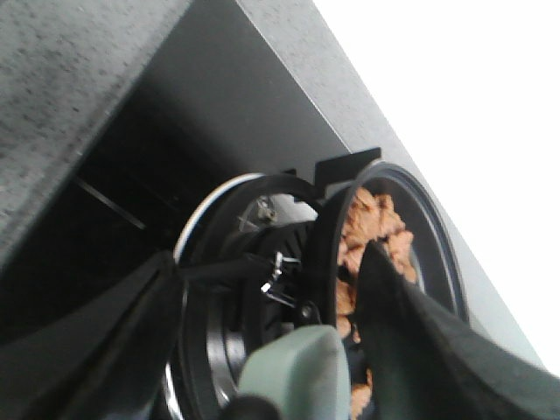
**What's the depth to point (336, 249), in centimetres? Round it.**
17 cm

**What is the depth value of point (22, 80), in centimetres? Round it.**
17 cm

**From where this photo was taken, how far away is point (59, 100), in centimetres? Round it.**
18 cm

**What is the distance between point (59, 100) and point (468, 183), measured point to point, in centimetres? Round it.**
46 cm

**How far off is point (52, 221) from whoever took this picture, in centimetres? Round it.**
17 cm

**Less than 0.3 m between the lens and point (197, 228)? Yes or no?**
Yes

